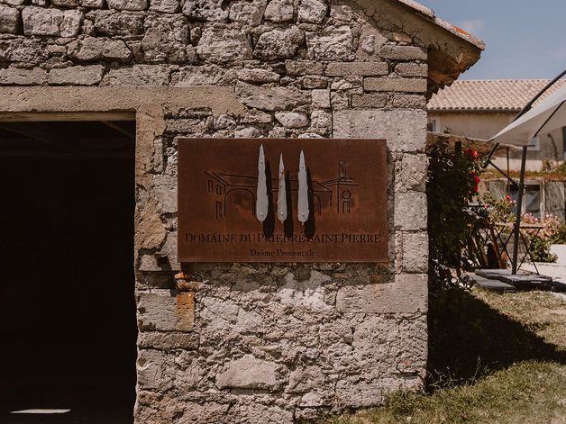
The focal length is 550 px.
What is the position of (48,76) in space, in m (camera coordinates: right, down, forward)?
(-1.61, -0.92, 3.75)

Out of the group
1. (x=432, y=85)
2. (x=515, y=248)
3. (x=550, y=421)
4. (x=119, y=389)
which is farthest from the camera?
(x=515, y=248)

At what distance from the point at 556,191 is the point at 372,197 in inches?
658

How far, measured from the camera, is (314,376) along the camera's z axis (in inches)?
148

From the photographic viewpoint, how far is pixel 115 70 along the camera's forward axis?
378 cm

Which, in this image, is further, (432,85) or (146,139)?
(432,85)

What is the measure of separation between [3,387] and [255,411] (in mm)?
2971

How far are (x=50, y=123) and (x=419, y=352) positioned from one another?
13.4 ft

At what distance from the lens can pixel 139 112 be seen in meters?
3.77

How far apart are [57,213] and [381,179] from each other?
227 inches

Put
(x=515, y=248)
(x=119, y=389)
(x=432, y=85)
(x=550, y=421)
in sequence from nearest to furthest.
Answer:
(x=550, y=421)
(x=432, y=85)
(x=119, y=389)
(x=515, y=248)

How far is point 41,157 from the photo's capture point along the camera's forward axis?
7.19m

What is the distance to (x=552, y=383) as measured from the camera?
4.11 meters

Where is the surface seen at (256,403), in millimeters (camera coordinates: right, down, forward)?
(-182, 1312, 3748)

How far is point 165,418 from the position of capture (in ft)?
12.2

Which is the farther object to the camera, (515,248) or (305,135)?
(515,248)

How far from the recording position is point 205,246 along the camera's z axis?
3.74 meters

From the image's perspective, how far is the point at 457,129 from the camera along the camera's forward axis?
69.8ft

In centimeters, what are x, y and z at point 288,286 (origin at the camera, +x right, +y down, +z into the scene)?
(4, 52, 378)

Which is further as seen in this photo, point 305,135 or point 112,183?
point 112,183

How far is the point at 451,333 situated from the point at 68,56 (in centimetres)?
390

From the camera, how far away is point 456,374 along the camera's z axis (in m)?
4.18

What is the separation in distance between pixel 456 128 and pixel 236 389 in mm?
19424
